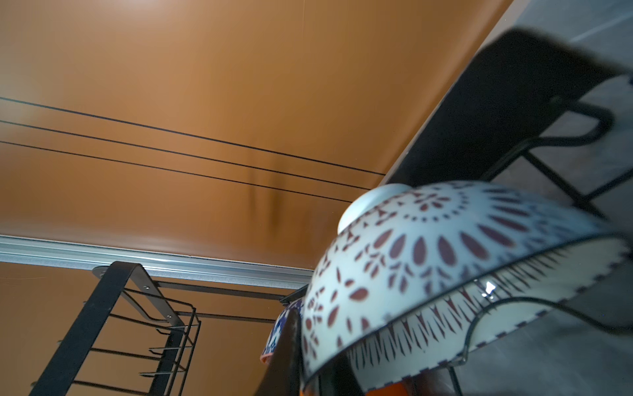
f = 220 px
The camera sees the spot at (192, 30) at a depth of 7.4 inches.
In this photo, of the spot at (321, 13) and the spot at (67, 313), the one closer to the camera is the spot at (321, 13).
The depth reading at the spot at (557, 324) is 3.8 inches.
